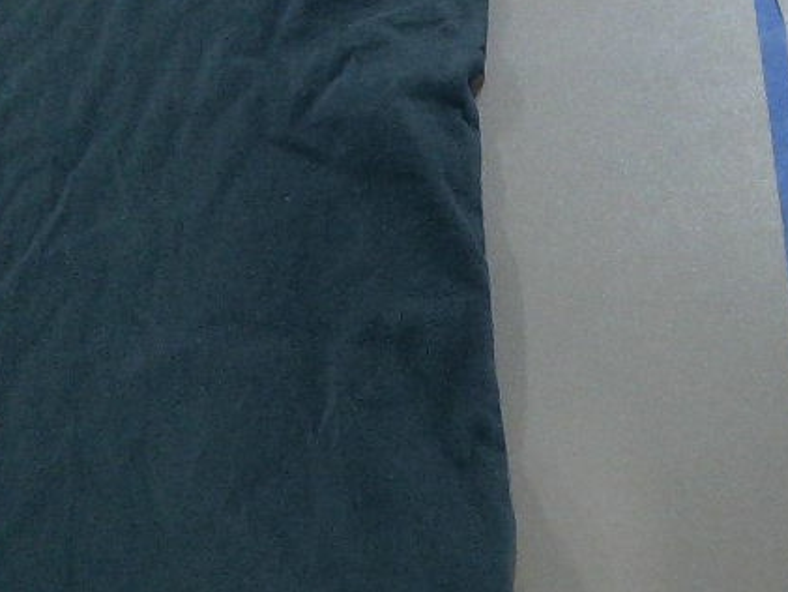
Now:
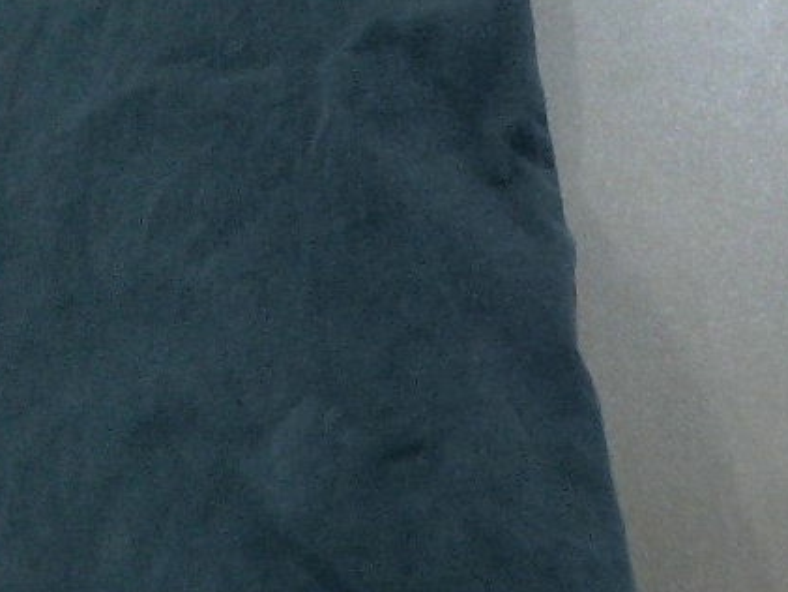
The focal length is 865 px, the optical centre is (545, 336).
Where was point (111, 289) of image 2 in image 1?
[166, 523]
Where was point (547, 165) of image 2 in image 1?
[499, 449]
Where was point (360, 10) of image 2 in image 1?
[360, 300]
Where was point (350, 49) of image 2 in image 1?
[352, 336]
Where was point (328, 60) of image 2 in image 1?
[334, 343]
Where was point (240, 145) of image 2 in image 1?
[265, 409]
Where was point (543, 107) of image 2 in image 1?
[498, 402]
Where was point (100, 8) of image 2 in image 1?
[150, 267]
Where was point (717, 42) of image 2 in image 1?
[630, 357]
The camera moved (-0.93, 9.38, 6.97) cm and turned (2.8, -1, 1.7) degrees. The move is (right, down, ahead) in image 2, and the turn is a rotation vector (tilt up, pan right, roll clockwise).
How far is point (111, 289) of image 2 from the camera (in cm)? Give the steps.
In image 1: (166, 523)
Lens distortion: small
Corrected for the turn = (166, 523) rotated by (-2.8, 1, -1.7) degrees = (186, 577)
Disparity in y = 577 − 289 = 288 px
Pixels from centre = 577 − 336 = 241 px
Depth = (focal length × move down − pixels from centre × move ahead) / disparity = (865 × 9.38 − 241 × 6.97) / 288 = (8113.7 − 1679.77) / 288 = 6433.93 / 288 = 22.3 cm
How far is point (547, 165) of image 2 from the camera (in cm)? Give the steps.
In image 1: (499, 449)
Lens distortion: small
Corrected for the turn = (499, 449) rotated by (-2.8, 1, -1.7) degrees = (518, 493)
Disparity in y = 493 − 165 = 328 px
Pixels from centre = 493 − 336 = 157 px
Depth = (focal length × move down − pixels from centre × move ahead) / disparity = (865 × 9.38 − 157 × 6.97) / 328 = (8113.7 − 1094.29) / 328 = 7019.41 / 328 = 21.4 cm
